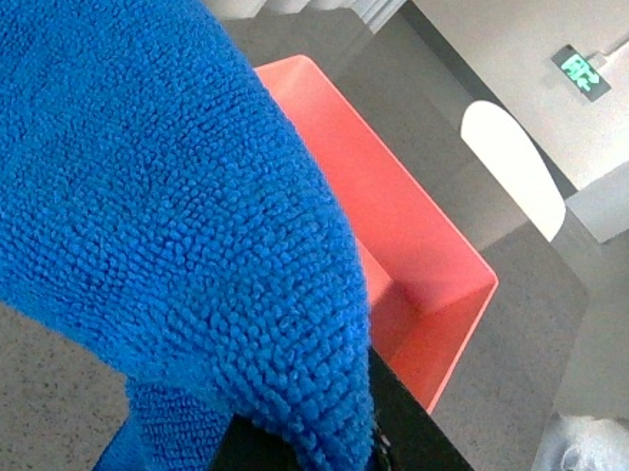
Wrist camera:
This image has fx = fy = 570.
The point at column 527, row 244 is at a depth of 1.073 m.
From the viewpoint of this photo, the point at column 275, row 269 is 0.080 m away.
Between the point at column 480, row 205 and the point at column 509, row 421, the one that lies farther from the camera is the point at column 480, row 205.
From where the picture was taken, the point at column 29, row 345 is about 0.385 m away.
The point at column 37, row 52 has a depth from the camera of 0.114 m.
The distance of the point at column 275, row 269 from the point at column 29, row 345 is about 0.369 m.
